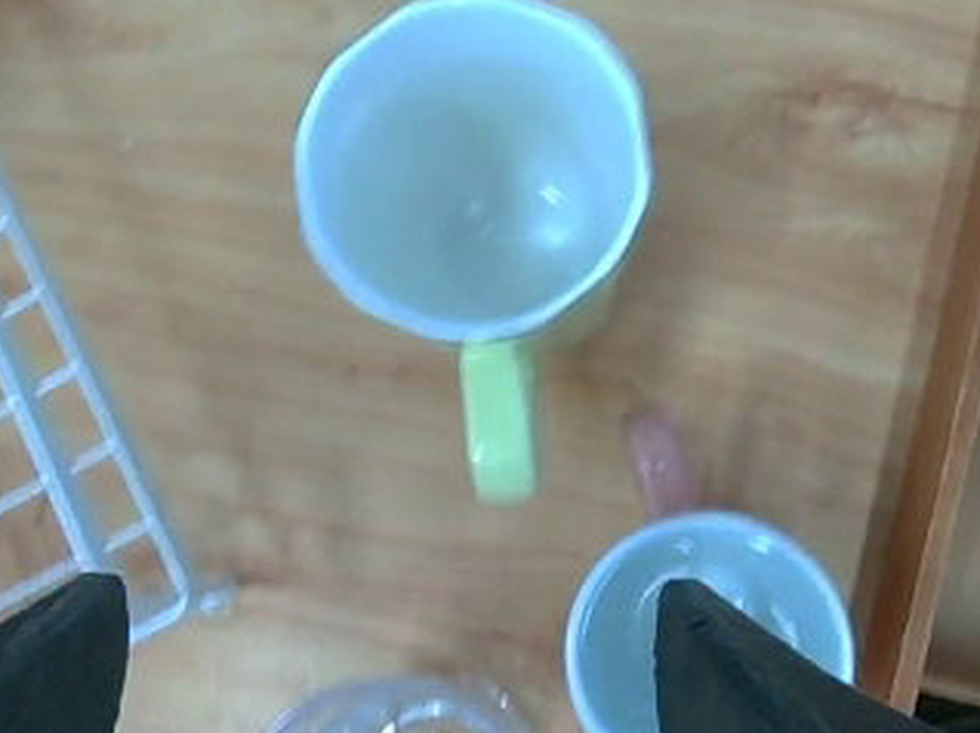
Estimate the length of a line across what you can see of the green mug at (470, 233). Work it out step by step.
Actual size ≈ 8.0 cm
Endpoints: (295, 163), (609, 290)
Size in the image = √((609 - 295)² + (290 - 163)²) = 339 px
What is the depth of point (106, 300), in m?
0.413
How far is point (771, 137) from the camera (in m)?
0.379
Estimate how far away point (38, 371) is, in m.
0.415
